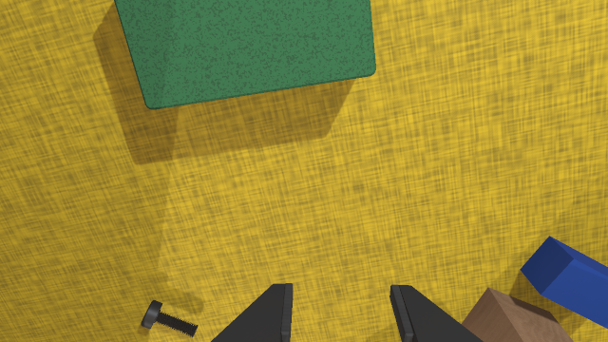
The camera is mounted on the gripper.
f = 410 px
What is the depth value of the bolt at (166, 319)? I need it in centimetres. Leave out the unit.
23.4
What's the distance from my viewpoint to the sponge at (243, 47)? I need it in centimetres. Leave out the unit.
15.3
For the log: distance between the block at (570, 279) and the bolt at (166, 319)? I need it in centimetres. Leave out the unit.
21.7
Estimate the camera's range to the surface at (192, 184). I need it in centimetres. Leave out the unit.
21.3
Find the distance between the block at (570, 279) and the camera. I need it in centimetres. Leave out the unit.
20.3
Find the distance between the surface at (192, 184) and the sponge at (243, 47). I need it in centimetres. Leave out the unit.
8.8
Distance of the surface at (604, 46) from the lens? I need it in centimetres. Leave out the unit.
18.4
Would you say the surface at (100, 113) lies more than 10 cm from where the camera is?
yes
